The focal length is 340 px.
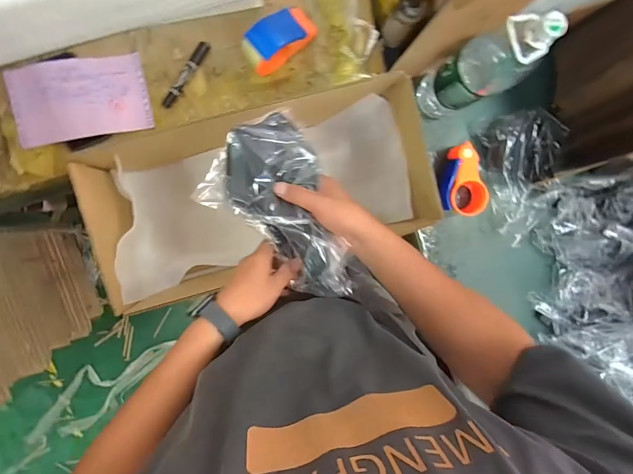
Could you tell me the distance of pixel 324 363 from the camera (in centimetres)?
32.9

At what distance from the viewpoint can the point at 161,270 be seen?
0.721 m

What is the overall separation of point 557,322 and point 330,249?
713 millimetres

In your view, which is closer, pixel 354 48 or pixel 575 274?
pixel 354 48

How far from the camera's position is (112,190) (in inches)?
24.58

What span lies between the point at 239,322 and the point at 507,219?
66.2 cm

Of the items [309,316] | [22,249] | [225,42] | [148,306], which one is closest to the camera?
[309,316]

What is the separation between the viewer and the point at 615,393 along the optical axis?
29.6 cm

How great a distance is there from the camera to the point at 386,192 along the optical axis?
71.1 centimetres

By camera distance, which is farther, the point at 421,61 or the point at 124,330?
the point at 124,330

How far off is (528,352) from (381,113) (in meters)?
0.502

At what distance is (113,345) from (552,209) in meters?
1.624

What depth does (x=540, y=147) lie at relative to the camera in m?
0.780

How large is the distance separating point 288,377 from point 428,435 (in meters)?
0.130

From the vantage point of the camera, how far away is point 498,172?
2.623 ft

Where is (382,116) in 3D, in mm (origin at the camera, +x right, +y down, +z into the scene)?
(130, -240, 695)

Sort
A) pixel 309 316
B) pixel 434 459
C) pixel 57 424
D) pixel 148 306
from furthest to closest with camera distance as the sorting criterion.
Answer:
1. pixel 57 424
2. pixel 148 306
3. pixel 309 316
4. pixel 434 459

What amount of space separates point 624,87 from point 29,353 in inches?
61.98

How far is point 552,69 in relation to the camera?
0.784 m

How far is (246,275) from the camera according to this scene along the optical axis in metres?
0.452

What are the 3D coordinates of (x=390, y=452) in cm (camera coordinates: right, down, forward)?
(4.6, 13.7, 22.0)

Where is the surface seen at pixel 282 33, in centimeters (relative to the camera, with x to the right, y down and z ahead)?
(-6.1, -35.7, 60.4)

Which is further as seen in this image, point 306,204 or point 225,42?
point 225,42
